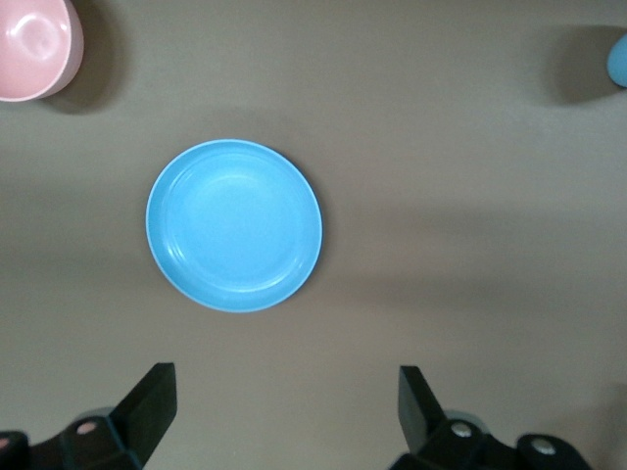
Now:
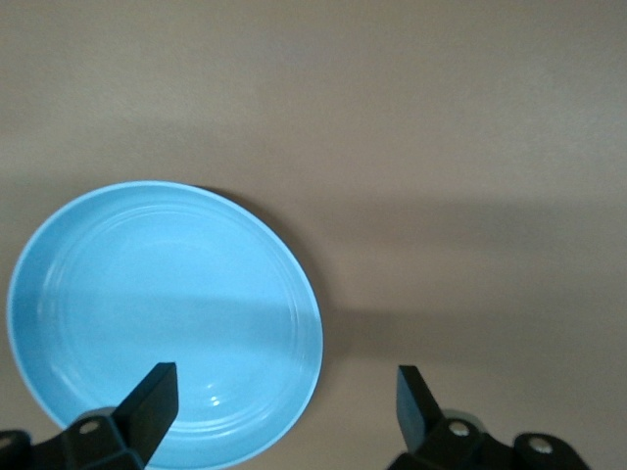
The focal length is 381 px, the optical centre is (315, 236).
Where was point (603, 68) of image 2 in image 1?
[477, 77]
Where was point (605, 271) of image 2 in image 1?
[485, 194]
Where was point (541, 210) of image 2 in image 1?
[446, 157]
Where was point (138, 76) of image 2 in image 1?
[219, 81]
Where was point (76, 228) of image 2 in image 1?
[184, 167]
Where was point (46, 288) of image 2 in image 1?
[166, 200]
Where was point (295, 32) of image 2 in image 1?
[307, 57]
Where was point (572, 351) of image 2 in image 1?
[468, 242]
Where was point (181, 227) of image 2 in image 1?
[242, 167]
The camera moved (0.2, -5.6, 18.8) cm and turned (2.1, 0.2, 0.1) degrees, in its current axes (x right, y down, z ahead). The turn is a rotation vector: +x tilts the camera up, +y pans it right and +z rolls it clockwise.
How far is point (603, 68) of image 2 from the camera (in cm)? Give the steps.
Match in image 1: (477, 77)
Lens distortion: small
Without the rotation = (477, 77) rotated by (-2.1, -0.2, -0.1) degrees = (473, 93)
Disparity in x = 473 - 603 = -130 px
Pixels from centre = 473 - 315 = 158 px
Depth = (focal length · move right - pixels from centre · move ahead) / disparity = (381 · 0.2 - 158 · 18.8) / (-130) = (76.2 - 2970.4) / (-130) = -2894.2 / (-130) = 22.3 cm
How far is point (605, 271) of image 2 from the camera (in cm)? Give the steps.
Match in image 1: (485, 194)
Lens distortion: small
Without the rotation = (485, 194) rotated by (-2.1, -0.2, -0.1) degrees = (483, 208)
Disparity in x = 483 - 605 = -122 px
Pixels from centre = 483 - 315 = 168 px
Depth = (focal length · move right - pixels from centre · move ahead) / disparity = (381 · 0.2 - 168 · 18.8) / (-122) = (76.2 - 3158.4) / (-122) = -3082.2 / (-122) = 25.3 cm
